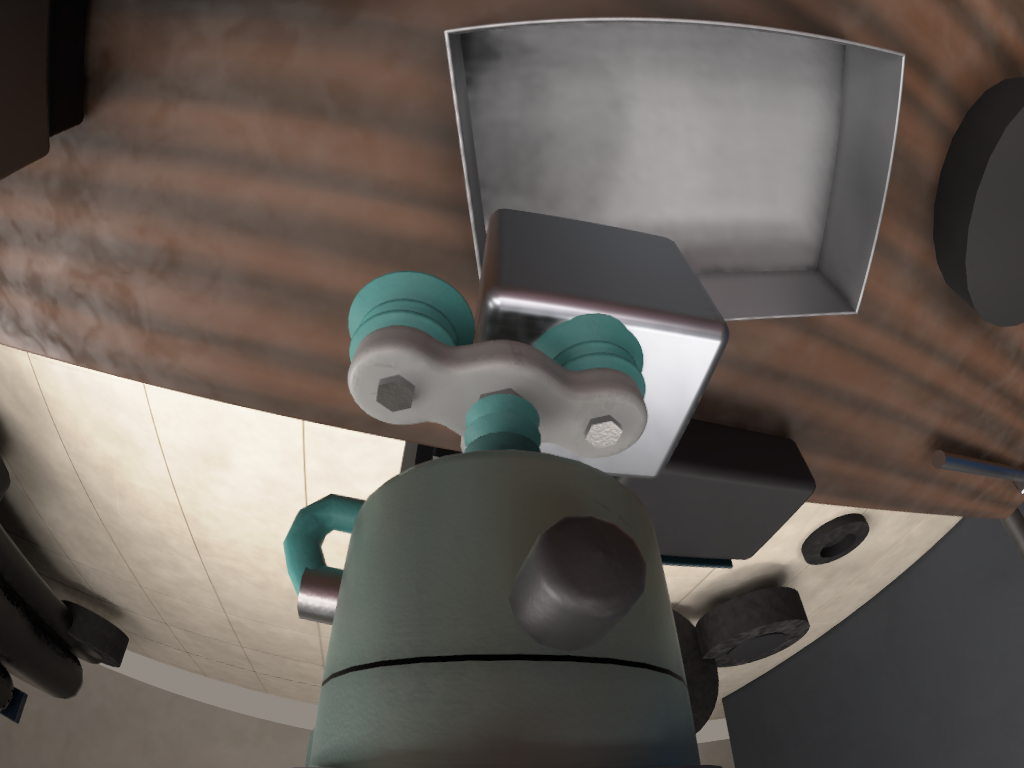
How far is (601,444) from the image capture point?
0.118 metres

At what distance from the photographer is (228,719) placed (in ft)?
14.182

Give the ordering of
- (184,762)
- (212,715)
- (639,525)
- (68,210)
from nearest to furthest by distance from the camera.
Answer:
(639,525) < (68,210) < (184,762) < (212,715)

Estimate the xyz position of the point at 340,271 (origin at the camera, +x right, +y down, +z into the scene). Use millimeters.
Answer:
(-96, -63, 270)

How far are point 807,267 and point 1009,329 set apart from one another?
258 mm

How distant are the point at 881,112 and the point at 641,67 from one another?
12.0 centimetres

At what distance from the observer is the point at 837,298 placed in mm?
242

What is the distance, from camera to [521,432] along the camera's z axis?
102 millimetres

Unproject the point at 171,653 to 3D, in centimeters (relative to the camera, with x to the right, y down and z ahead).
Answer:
(-286.5, 226.8, 321.7)

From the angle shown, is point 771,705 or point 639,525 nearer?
point 639,525

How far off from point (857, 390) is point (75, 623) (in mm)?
3997

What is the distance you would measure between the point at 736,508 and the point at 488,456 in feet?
1.026

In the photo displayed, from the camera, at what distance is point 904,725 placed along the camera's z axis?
1.991m

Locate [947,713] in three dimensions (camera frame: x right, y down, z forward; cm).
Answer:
(251.8, 190.5, 173.8)

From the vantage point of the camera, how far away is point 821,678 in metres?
2.832

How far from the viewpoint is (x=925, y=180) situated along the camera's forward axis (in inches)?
8.89

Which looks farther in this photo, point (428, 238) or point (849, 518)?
point (849, 518)

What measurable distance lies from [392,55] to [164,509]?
2327mm

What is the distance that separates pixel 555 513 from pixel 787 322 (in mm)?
295

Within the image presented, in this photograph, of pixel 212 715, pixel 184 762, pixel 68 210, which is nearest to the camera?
pixel 68 210

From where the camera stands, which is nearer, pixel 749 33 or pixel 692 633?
pixel 749 33

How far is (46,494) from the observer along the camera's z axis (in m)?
1.855

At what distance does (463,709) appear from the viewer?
4.2 centimetres
